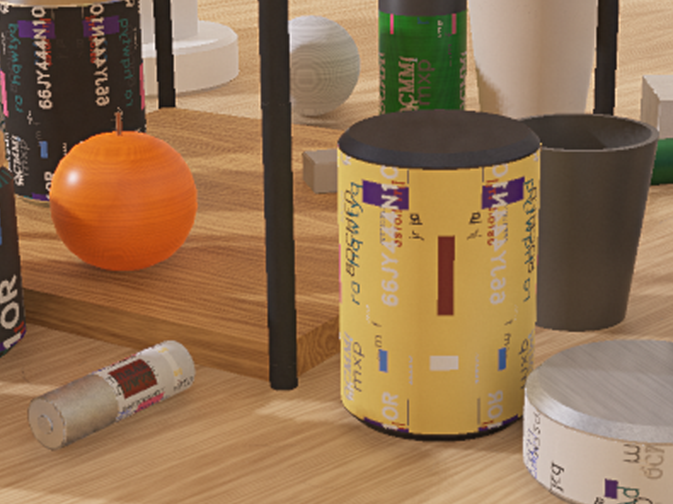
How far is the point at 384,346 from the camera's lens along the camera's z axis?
22.66 inches

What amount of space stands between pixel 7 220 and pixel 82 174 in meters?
0.051

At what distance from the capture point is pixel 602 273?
679mm

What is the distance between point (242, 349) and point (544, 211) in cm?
14.0

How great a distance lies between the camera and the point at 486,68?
949 mm

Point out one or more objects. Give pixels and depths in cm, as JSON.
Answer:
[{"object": "bottle", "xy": [421, 22], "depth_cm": 97.1}, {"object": "can", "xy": [65, 70], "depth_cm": 79.3}, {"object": "cup", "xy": [534, 41], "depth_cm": 92.5}]

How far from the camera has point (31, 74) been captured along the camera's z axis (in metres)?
0.796

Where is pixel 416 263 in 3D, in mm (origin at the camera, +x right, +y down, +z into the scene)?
(28, 4, 560)

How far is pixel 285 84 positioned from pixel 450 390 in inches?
5.11

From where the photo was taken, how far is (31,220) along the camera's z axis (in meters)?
0.801

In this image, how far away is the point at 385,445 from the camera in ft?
1.913

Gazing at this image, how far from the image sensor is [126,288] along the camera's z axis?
0.701 metres

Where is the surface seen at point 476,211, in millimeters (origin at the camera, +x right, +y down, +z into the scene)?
(49, -14, 555)

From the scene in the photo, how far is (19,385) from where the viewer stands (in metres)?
0.641
